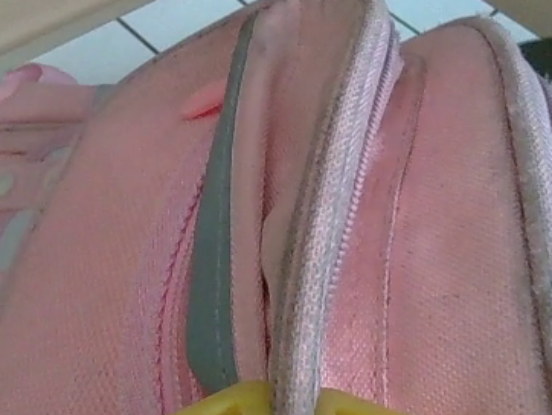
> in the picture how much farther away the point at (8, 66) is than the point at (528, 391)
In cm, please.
36.0
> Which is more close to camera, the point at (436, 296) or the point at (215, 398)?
point at (215, 398)
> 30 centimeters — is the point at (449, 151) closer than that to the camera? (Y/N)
Y.
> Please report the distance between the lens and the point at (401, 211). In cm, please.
12.0
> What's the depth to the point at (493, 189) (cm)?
11.3
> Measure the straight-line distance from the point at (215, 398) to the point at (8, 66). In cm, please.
43.6
